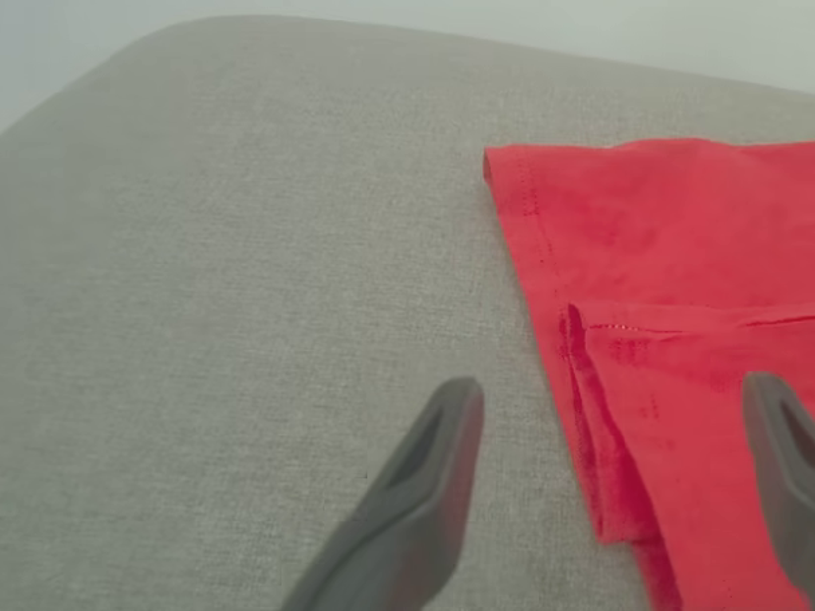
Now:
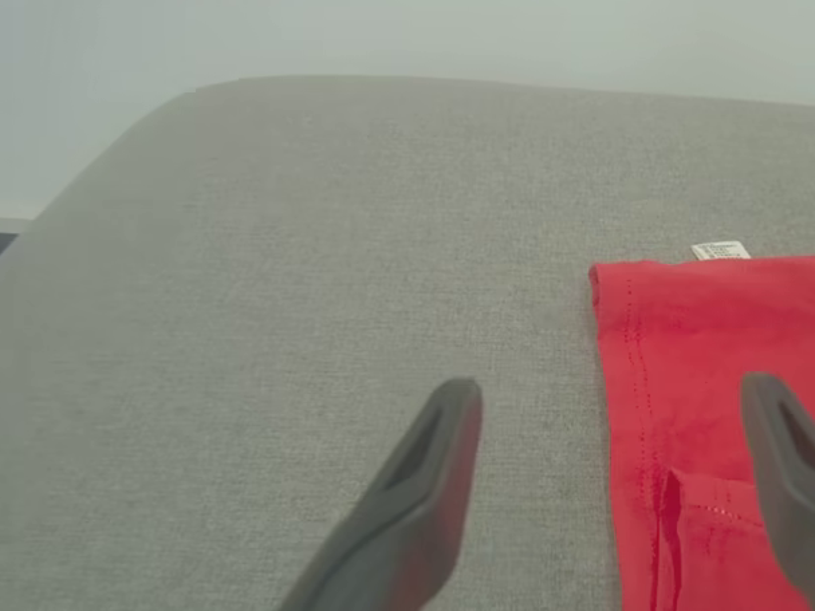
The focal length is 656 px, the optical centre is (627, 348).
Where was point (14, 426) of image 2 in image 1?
out of view
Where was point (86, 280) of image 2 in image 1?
[56, 176]
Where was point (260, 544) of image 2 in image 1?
[216, 439]
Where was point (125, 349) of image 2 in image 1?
[91, 243]
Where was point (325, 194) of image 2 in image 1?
[313, 119]
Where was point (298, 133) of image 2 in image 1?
[290, 61]
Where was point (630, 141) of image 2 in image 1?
[628, 101]
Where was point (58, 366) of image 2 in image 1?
[18, 254]
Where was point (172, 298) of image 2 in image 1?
[145, 199]
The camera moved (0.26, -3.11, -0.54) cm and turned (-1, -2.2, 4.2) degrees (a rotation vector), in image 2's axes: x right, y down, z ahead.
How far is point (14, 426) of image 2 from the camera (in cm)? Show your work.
Same point in image 1: out of view, so can't triangulate
Depth: about 23.9 cm
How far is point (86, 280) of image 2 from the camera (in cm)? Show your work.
Same point in image 1: (56, 176)
Lens distortion: too large to triangulate
Depth: about 29.2 cm
